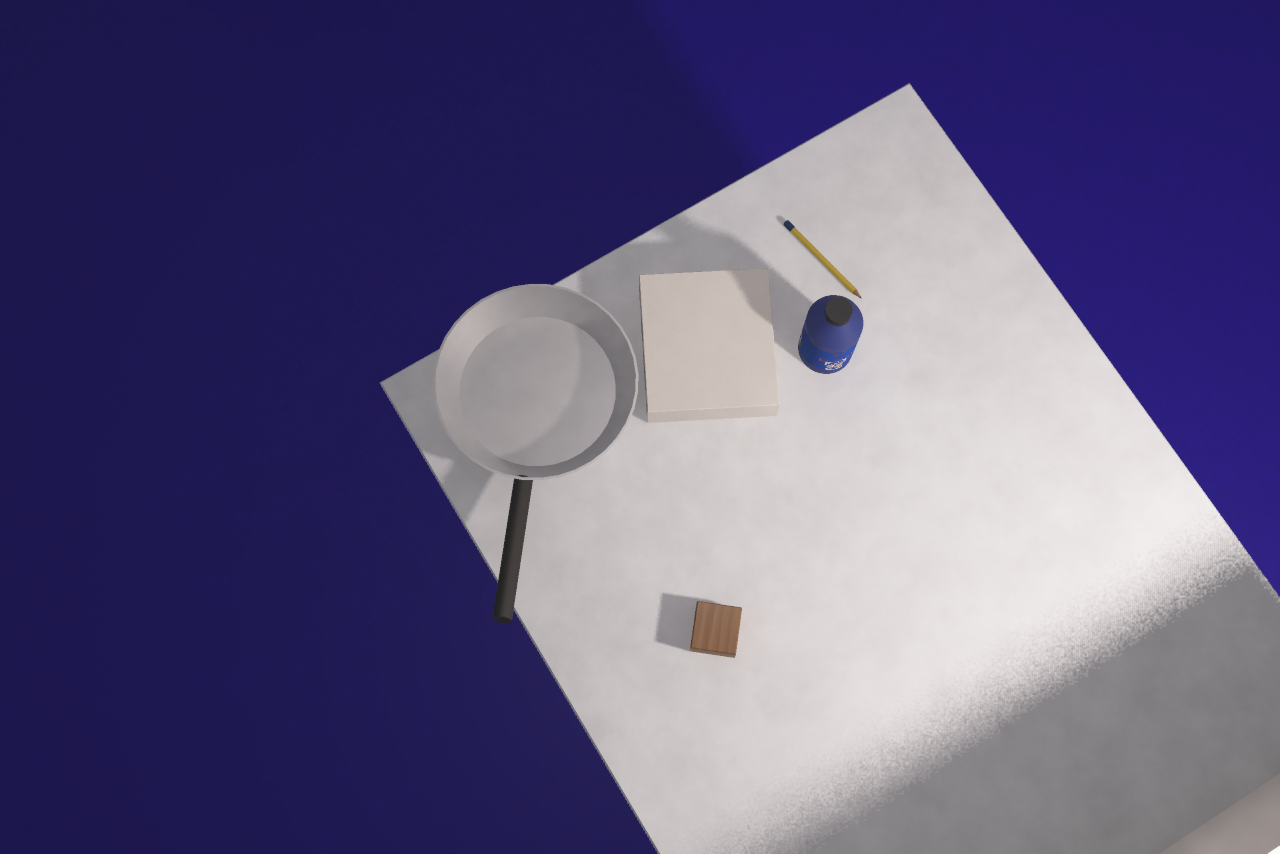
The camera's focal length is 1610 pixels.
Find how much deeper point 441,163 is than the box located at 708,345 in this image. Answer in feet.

3.0 ft

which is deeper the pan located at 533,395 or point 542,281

point 542,281

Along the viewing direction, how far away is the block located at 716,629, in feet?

5.9 ft

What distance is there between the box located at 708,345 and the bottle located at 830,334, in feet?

0.5 ft

